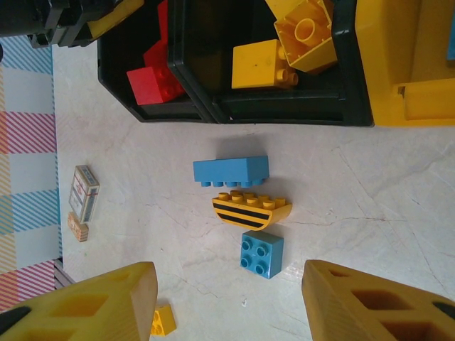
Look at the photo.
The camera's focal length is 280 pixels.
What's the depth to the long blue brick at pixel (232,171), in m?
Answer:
0.232 meters
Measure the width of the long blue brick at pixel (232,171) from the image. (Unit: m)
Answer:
0.025 meters
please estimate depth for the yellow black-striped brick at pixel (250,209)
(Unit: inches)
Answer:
8.8 inches
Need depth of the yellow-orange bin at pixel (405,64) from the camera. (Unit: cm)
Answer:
14.9 centimeters
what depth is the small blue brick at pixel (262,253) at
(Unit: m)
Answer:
0.235 meters
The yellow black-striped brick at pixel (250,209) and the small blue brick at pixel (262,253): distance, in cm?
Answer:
4.2 centimeters
